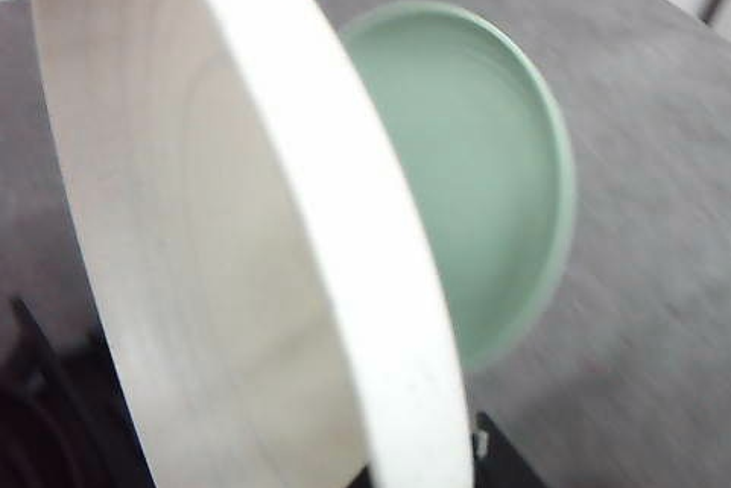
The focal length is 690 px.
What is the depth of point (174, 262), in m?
0.213
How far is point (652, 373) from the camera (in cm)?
46.4
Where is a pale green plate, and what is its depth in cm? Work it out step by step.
Location: (471, 114)
Edges: (424, 2), (539, 312)
Size in pixels = sqrt((539 - 424)^2 + (312 - 2)^2) = 331 px
Physical size: about 17.1 cm
Depth = focal length * physical size / size in pixels = 690 * 17.1 / 331 = 35.6 cm
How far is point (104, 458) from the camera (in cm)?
29.8
